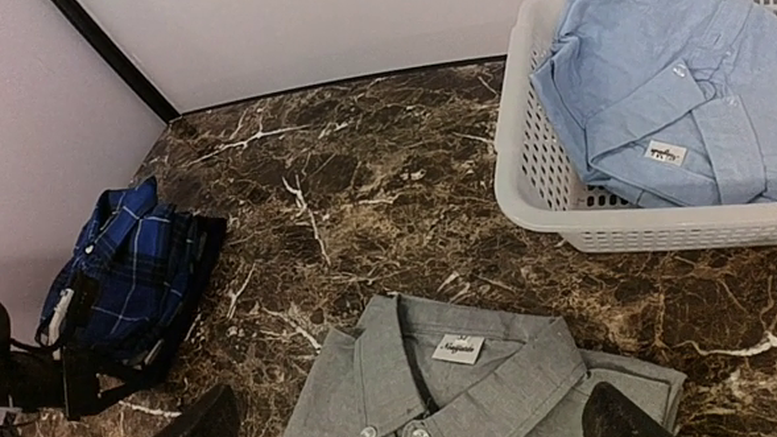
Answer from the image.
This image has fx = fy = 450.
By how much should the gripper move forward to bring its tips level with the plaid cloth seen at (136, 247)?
Roughly 28.2 cm ahead of the tips.

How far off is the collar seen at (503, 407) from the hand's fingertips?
18.7 cm, roughly.

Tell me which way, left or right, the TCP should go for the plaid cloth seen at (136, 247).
Left!

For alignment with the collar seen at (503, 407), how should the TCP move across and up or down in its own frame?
To center the collar seen at (503, 407) on the tool axis, the gripper moves 5.6 cm to the right and 14.4 cm down.

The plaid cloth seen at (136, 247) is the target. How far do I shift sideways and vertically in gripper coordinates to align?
It's 29.1 cm to the left and 15.3 cm down.

